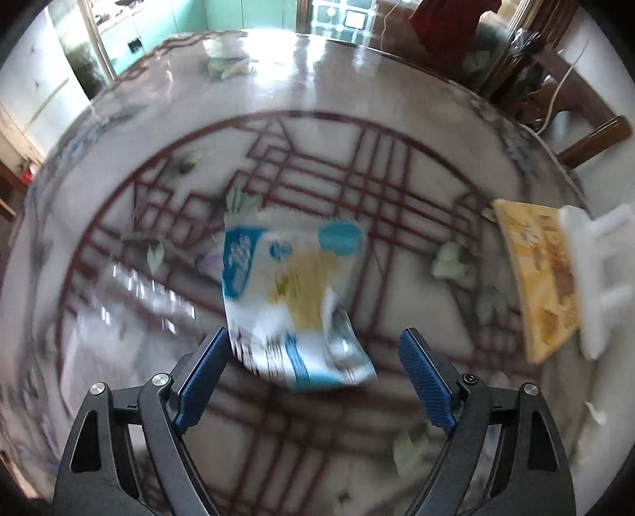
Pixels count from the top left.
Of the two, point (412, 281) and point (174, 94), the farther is point (174, 94).
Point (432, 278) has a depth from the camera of 6.5 inches.
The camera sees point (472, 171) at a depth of 8.2 inches.
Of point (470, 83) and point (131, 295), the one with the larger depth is point (470, 83).
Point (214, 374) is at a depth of 3.7 inches.
